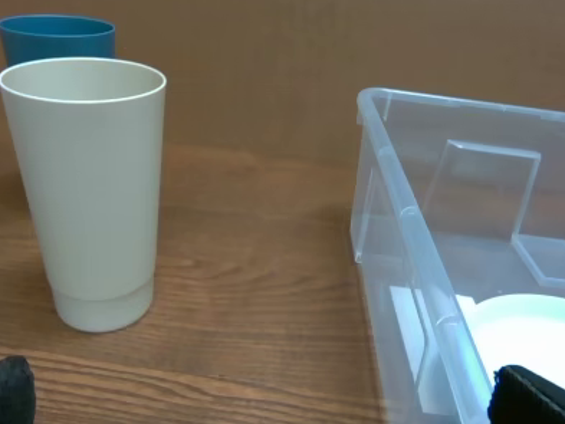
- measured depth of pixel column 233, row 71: 568 millimetres.
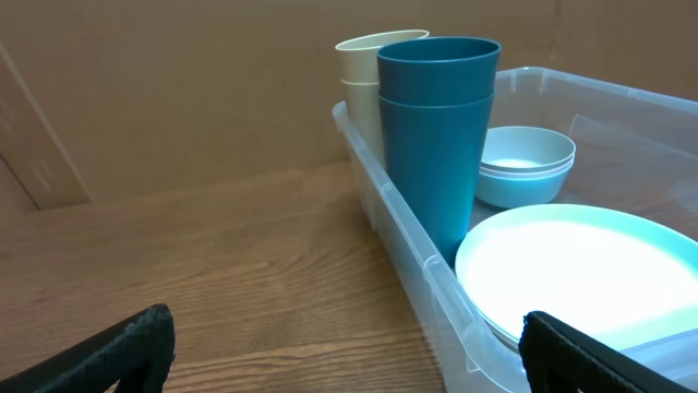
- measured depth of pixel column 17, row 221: 596 millimetres.
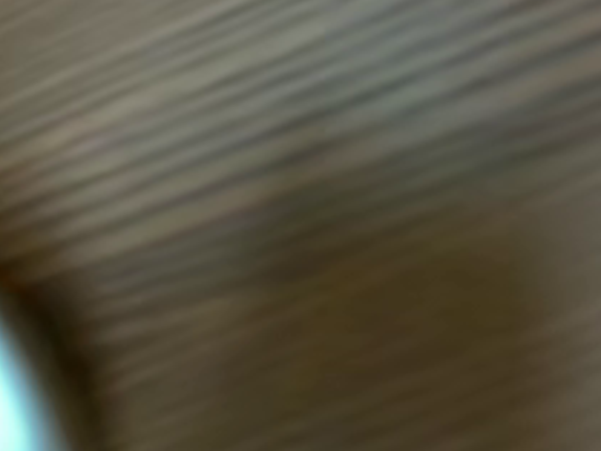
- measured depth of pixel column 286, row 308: 167 millimetres.
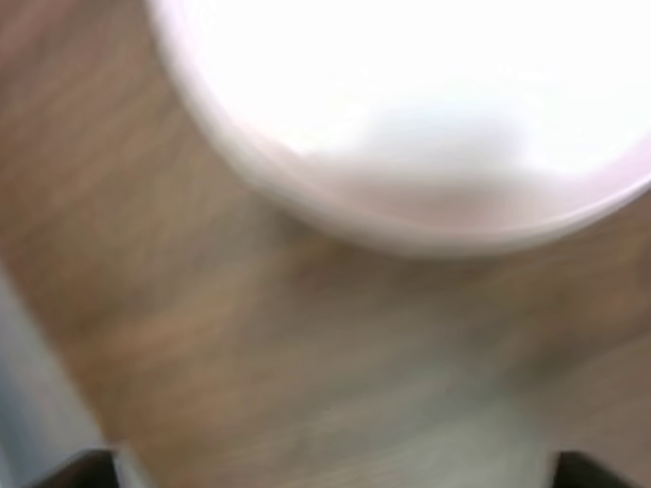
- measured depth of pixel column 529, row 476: 224 millimetres.
